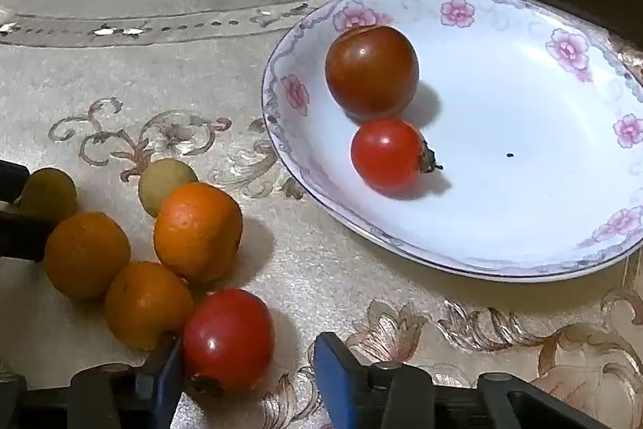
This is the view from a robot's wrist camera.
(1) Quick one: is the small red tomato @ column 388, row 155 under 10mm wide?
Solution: no
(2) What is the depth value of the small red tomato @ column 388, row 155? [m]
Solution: 0.178m from the camera.
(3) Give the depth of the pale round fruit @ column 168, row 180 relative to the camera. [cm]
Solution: Maybe 19.2cm.
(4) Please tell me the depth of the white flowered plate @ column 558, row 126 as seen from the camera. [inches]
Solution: Roughly 7.9in.
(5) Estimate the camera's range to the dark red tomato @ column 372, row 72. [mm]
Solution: Approximately 192mm.
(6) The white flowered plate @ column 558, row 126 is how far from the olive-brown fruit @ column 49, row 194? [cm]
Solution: ~23.0cm
